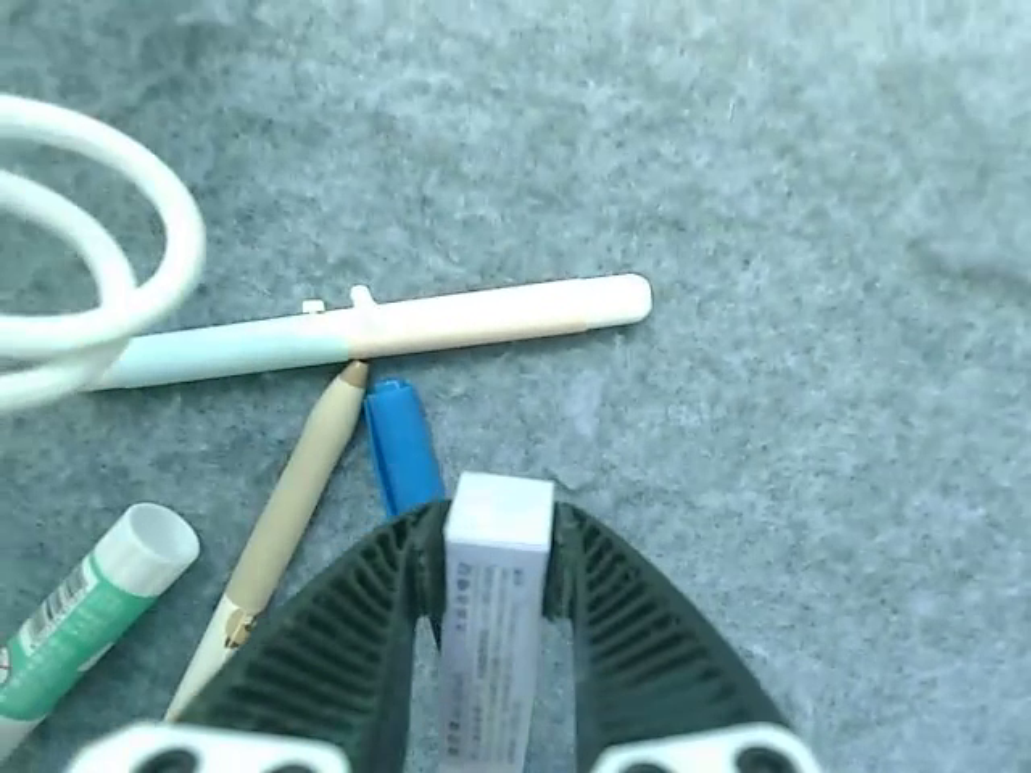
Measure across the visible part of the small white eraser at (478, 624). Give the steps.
Actual size ≈ 1.6 cm
Opposite edges: (441, 621), (540, 630)
Size in the image = √((540 − 441)² + (630 − 621)²) = 99 px
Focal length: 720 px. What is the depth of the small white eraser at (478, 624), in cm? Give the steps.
Distance from the camera = focal length × actual size ÷ size in the image = 720 × 1.6 ÷ 99 = 11.6 cm
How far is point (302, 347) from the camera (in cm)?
17.0
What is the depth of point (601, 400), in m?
0.177
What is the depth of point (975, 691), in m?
0.181
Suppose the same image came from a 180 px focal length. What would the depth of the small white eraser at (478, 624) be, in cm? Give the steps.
Distance from the camera = focal length × actual size ÷ size in the image = 180 × 1.6 ÷ 99 = 2.9 cm
